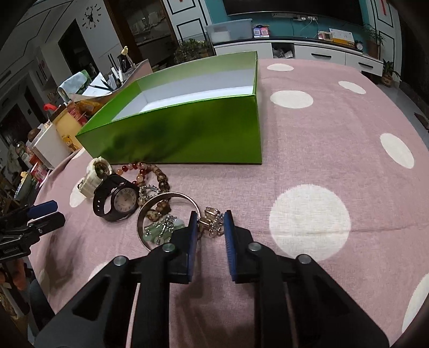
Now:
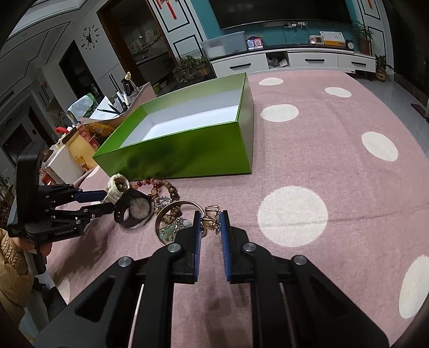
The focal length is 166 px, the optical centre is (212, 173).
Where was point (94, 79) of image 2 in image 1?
[93, 58]
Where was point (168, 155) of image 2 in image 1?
[160, 134]
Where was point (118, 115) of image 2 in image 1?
[111, 92]
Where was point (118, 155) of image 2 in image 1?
[103, 133]
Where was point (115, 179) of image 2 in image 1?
[96, 164]
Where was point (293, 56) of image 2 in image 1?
[299, 49]
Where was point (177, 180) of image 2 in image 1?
[170, 166]
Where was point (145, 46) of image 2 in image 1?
[147, 28]
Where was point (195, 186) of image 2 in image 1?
[191, 175]
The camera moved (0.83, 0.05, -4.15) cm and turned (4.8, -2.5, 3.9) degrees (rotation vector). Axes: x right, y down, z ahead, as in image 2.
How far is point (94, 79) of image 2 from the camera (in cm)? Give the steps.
Match in image 1: (93, 58)
Lens distortion: too large to triangulate
Estimated depth ≈ 211.9 cm
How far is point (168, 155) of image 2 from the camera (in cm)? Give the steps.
Match in image 1: (160, 134)
Lens distortion: small
With the camera's turn undone = (160, 134) rotated by (-4.8, 2.5, -3.9) degrees = (167, 152)
Disparity in y = 152 - 155 = -3 px, too small to triangulate
Estimated depth ≈ 20.5 cm
